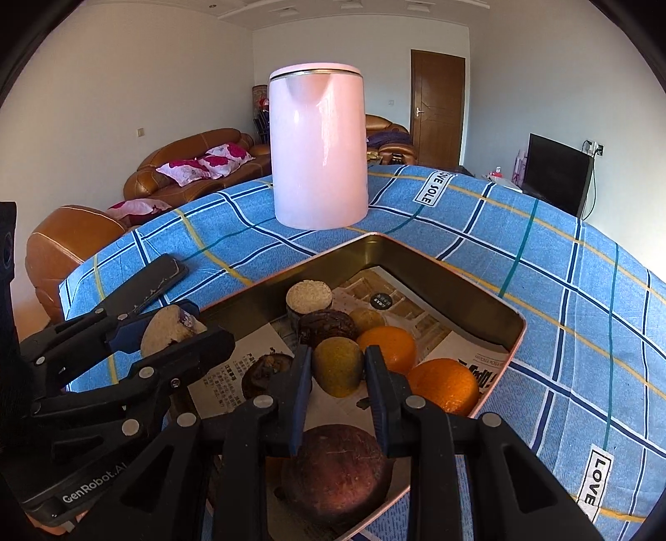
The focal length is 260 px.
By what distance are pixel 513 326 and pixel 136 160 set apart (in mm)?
3002

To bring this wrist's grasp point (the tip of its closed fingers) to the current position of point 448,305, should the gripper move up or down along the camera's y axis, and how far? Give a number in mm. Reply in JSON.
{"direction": "up", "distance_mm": 22}

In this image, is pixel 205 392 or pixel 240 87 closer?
pixel 205 392

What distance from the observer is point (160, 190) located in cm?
170.5

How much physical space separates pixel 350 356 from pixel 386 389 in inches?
1.07

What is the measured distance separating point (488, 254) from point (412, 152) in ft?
10.314

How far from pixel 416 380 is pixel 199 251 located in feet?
0.960

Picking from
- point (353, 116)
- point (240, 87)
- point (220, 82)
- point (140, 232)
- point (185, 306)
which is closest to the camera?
point (185, 306)

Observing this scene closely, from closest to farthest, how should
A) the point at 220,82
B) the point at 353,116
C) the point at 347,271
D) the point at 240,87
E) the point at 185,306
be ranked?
1. the point at 185,306
2. the point at 347,271
3. the point at 353,116
4. the point at 220,82
5. the point at 240,87

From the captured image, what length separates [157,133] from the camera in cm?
190.1

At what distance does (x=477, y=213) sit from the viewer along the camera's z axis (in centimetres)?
30.6

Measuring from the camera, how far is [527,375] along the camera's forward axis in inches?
5.73

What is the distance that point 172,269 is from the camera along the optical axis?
0.252 metres

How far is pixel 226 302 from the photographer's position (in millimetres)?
158

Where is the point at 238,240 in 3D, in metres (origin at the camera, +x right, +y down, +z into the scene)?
(-0.127, -0.061, 0.313)

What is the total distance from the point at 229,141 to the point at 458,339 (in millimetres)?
3410

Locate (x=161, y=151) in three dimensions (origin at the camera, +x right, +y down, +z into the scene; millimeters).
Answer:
(-1712, -1328, 1806)

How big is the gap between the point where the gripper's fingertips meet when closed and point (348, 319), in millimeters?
34

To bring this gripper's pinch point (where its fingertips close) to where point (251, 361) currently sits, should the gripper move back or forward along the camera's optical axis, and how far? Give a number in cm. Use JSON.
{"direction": "forward", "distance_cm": 4.1}

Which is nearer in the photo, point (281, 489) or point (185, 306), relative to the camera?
point (281, 489)

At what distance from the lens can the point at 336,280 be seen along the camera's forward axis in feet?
0.718

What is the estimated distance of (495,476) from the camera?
0.042m

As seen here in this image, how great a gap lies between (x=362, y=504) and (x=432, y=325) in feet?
0.483

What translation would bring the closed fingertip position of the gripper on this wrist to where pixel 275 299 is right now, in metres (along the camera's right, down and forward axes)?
(-0.046, -0.027, 0.057)

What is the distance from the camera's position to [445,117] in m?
3.161

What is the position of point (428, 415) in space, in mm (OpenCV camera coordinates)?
(29, 41, 70)
